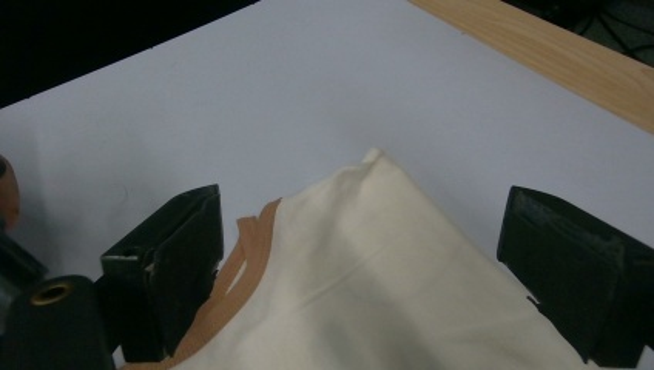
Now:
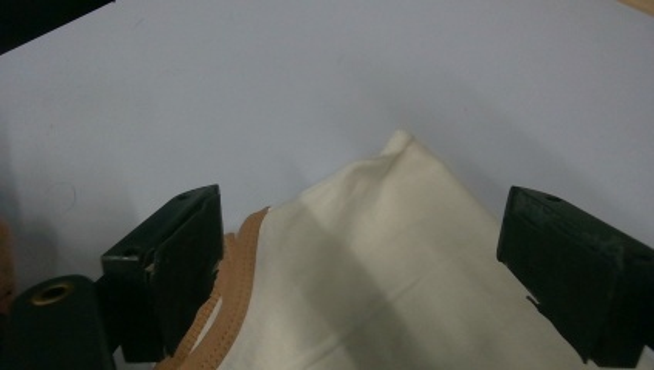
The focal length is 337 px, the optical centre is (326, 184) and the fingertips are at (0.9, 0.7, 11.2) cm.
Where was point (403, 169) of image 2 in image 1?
[376, 174]
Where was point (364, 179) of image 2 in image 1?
[349, 179]
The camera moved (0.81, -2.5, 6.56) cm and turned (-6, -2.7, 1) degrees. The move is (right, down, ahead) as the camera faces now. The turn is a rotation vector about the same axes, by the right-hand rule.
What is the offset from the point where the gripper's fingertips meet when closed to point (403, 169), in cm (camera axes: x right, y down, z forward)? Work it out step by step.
Match in image 1: (376, 174)
Lens distortion: small
With the camera's turn undone = (376, 174) rotated by (6, 2.7, -1) degrees = (392, 137)
Disparity in y = 137 - 169 = -32 px
Pixels from centre = 137 - 184 = -47 px
Depth = (focal length * move down - pixels from centre * move ahead) / disparity = (337 * (-2.5) - (-47) * 6.56) / (-32) = (-842.5 - (-308.32)) / (-32) = -534.18 / (-32) = 16.7 cm
Right of the camera = (x - centre x) * depth / focal length = (403 - 326) * 16.7 / 337 = 3.8 cm
Down from the camera = (y - centre y) * depth / focal length = (169 - 184) * 16.7 / 337 = -0.7 cm
From the fingertips = (right, down, depth) - fingertips = (3.8, -0.7, 16.7) - (0.9, 0.7, 11.2) = (2.9, -1.4, 5.5) cm
Is that point where the fingertips would close? no
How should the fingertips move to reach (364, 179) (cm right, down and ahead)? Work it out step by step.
Match in image 1: (349, 179)
Lens distortion: small
With the camera's turn undone = (349, 179) rotated by (6, 2.7, -1) degrees = (365, 143)
Disparity in y = 143 - 179 = -36 px
Pixels from centre = 143 - 184 = -41 px
Depth = (focal length * move down - pixels from centre * move ahead) / disparity = (337 * (-2.5) - (-41) * 6.56) / (-36) = (-842.5 - (-268.96)) / (-36) = -573.54 / (-36) = 15.9 cm
Right of the camera = (x - centre x) * depth / focal length = (364 - 326) * 15.9 / 337 = 1.8 cm
Down from the camera = (y - centre y) * depth / focal length = (179 - 184) * 15.9 / 337 = -0.2 cm
From the fingertips = (right, down, depth) - fingertips = (1.8, -0.2, 15.9) - (0.9, 0.7, 11.2) = (0.9, -0.9, 4.7) cm
Is that point where the fingertips would close? no
